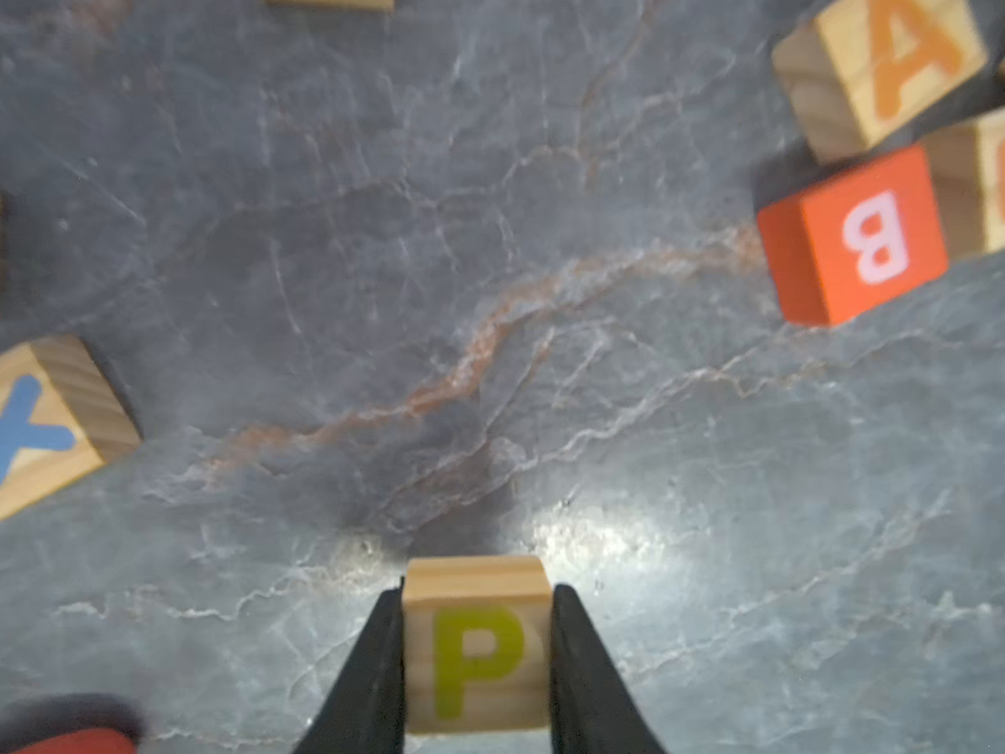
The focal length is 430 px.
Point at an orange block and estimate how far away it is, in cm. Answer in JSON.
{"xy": [854, 243], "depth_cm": 9.8}
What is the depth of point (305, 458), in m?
0.113
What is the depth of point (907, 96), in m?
0.095
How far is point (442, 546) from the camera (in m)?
0.119
